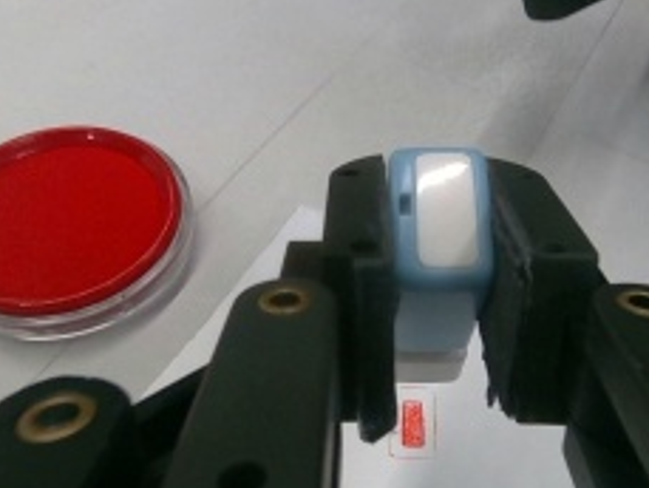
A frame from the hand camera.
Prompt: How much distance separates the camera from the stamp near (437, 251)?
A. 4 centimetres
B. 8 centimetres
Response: B

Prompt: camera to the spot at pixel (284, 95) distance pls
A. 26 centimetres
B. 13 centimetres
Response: A

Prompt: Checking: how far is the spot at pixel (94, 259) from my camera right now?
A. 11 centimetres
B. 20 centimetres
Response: B

